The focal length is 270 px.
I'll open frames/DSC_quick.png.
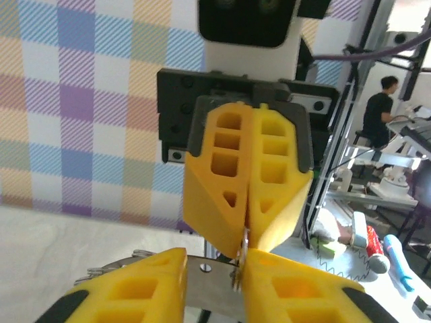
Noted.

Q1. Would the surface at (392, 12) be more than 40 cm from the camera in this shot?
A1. Yes

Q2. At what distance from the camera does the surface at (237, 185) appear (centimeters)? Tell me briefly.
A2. The surface at (237, 185) sits 9 cm from the camera.

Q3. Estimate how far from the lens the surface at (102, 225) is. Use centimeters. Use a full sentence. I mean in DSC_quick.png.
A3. The photo places the surface at (102, 225) at a depth of 71 cm.

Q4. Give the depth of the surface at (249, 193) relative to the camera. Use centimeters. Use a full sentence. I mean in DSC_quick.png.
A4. The camera is separated from the surface at (249, 193) by 10 cm.

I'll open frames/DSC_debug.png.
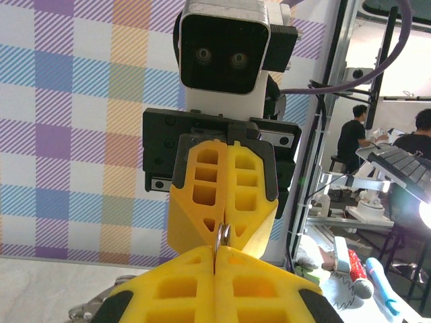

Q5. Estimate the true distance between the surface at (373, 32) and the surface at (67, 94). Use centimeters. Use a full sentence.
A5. The direct distance between the surface at (373, 32) and the surface at (67, 94) works out to 427 cm.

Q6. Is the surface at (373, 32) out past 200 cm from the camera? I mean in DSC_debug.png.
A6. Yes

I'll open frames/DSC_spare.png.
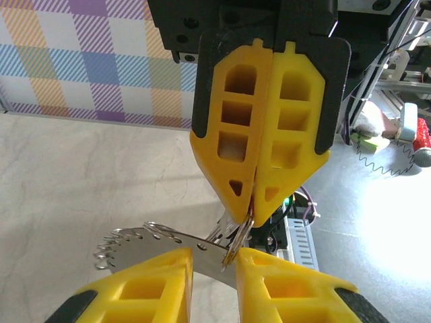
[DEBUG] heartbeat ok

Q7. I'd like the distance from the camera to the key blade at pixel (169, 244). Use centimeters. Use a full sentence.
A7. The key blade at pixel (169, 244) is at a depth of 11 cm.

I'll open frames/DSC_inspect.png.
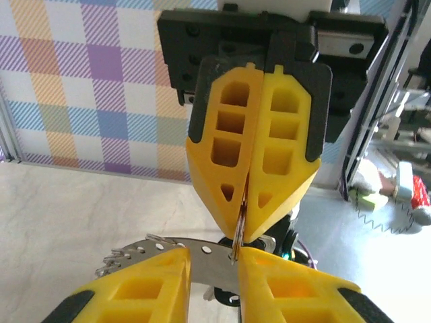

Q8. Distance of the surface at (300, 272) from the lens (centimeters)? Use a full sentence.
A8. The distance between the lens and the surface at (300, 272) is 7 cm.

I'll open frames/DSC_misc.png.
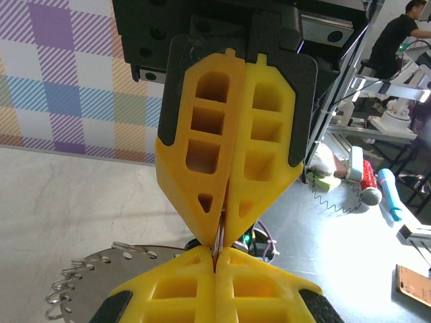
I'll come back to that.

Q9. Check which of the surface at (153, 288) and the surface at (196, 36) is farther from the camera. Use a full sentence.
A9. Between the surface at (153, 288) and the surface at (196, 36), the one lying at greater depth is the surface at (196, 36).

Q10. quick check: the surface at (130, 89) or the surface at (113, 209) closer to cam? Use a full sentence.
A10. Of the surface at (130, 89) and the surface at (113, 209), nearest the camera position is the surface at (113, 209).

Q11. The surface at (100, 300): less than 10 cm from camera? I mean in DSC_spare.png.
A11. Yes

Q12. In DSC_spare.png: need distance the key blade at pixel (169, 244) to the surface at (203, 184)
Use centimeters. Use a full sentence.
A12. The Euclidean distance from the key blade at pixel (169, 244) to the surface at (203, 184) measures 48 cm.

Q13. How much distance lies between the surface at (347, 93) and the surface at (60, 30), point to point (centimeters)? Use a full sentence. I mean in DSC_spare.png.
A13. The direct distance between the surface at (347, 93) and the surface at (60, 30) works out to 75 cm.

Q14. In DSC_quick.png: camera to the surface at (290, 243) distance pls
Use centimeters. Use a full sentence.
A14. Looking through the camera, the surface at (290, 243) is about 78 cm away.

